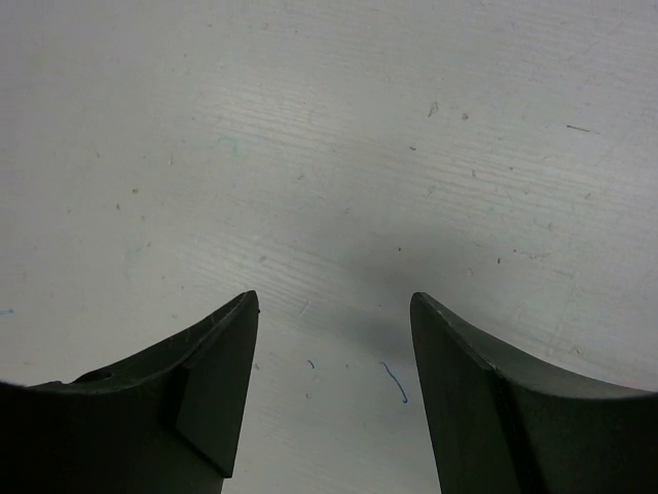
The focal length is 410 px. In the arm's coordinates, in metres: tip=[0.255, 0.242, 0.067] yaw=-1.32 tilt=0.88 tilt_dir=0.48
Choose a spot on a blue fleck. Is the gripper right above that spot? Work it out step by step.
Blue fleck: at (405, 400)
Where the gripper would land: (364, 286)
Error right in the image ≈ 0.020 m
Error up in the image ≈ -0.058 m
Image right, in the arm's axes = (cos(yaw), sin(yaw)) = (cos(-1.32), sin(-1.32)) = (0.248, -0.969)
Image up, in the arm's axes = (-sin(yaw), cos(yaw)) = (0.969, 0.248)
Move = error right × image right + error up × image up = 0.020 × (0.248, -0.969) + (-0.058) × (0.969, 0.248) = (-0.051, -0.034) m
New position = tip + move = (0.255, 0.242) + (-0.051, -0.034) = (0.204, 0.208) m
Length of the move = √((-0.051)² + (-0.034)²) = 0.061 m
Lined up (within 0.02 m)? 0.061 ≥ 0.02, so no
